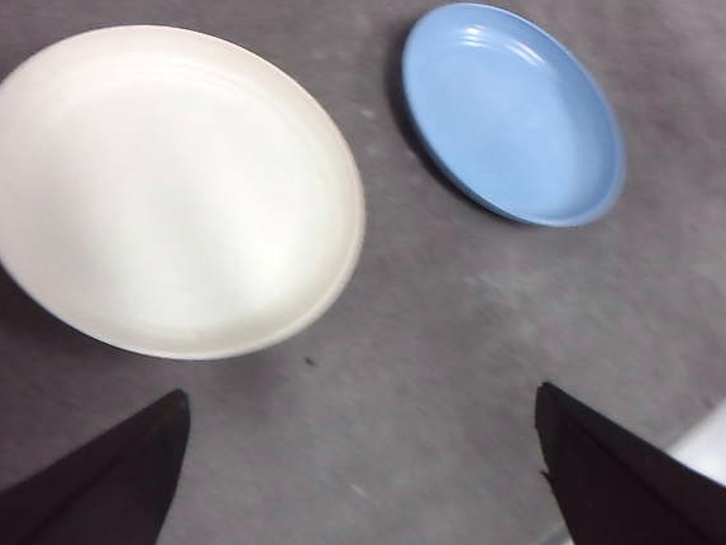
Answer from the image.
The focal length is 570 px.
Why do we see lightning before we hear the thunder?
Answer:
Light travels much faster than sound, so the flash reaches us first.
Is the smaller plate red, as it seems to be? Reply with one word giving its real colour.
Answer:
Blue
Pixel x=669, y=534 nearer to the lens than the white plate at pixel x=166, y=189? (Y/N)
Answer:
Y
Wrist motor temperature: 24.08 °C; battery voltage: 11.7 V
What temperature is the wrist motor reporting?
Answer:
24.08 °C
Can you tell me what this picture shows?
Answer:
Two empty round dishes sit on a grey surface, with the dark tips of a gripper reaching in from the bottom corners.
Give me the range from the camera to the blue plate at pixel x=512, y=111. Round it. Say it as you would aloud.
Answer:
Forty-eight centimetres
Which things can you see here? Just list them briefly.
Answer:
Two plates, gripper fingers, grey surface
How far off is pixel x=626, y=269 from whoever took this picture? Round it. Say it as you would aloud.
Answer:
Forty-six centimetres
